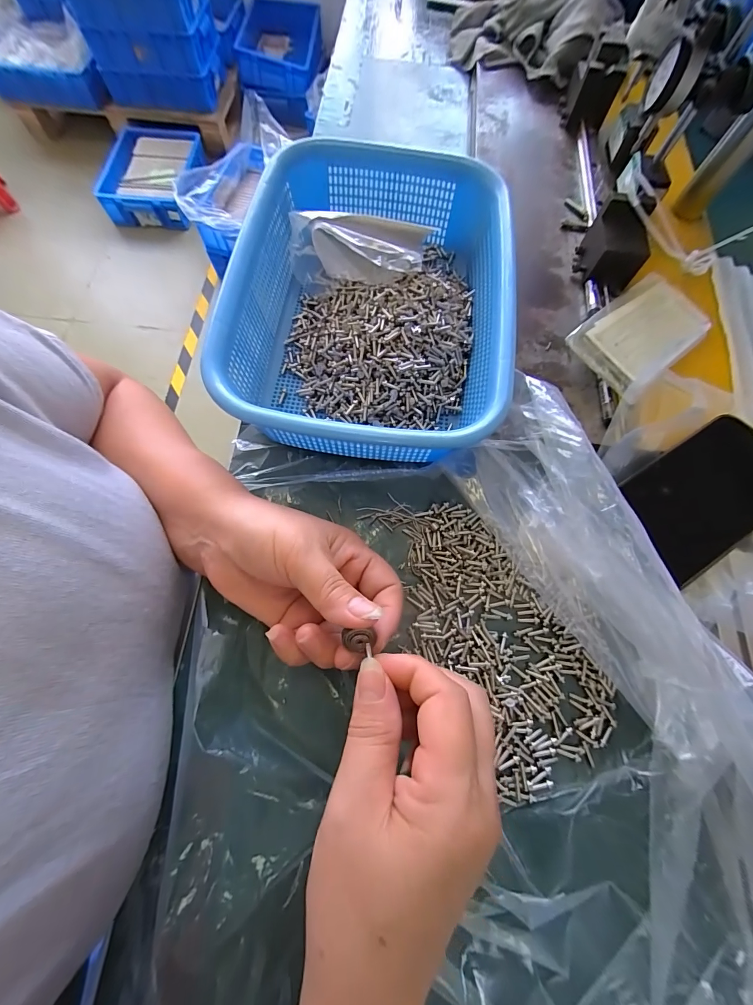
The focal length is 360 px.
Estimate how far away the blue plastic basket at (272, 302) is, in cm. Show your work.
Edge pixels: (357, 141), (357, 458)
Physical span: about 26.1 cm
Apparent span = 458 - 141 = 317 px
Distance = focal length * physical span / apparent span = 360 * 26.1 / 317 = 29.6 cm
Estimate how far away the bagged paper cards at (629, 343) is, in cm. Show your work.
Edge pixels: (593, 371), (687, 298)
Physical span: about 10.2 cm
Apparent span = sqrt((687 - 593)^2 + (371 - 298)^2) = 119 px
Distance = focal length * physical span / apparent span = 360 * 10.2 / 119 = 30.9 cm
